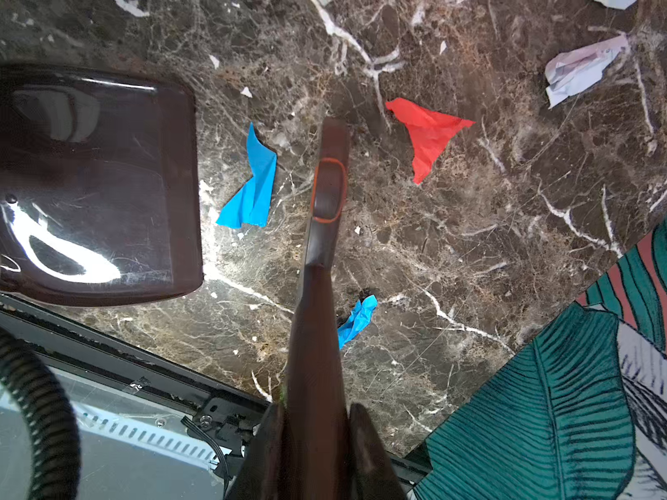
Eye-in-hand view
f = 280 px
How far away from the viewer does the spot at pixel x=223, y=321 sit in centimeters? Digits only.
28.9
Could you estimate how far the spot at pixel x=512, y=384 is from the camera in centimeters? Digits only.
47.0
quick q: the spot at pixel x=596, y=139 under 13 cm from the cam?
No
